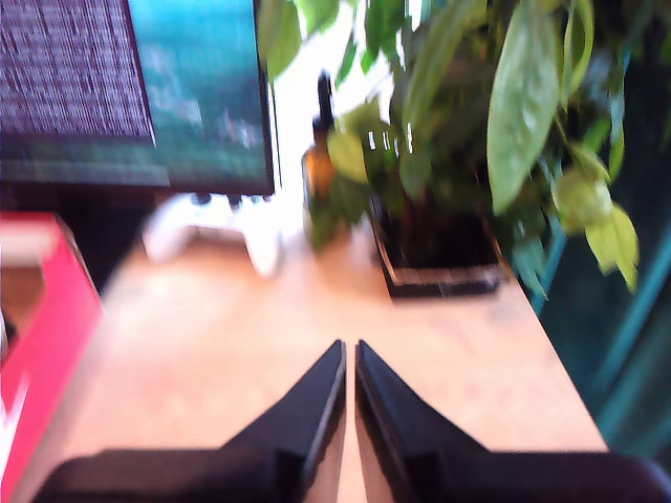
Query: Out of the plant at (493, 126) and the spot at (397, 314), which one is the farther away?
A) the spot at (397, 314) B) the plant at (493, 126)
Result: A)
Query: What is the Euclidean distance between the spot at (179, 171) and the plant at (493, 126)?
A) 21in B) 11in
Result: B)
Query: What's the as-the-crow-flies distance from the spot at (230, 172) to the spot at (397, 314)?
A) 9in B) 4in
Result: A)
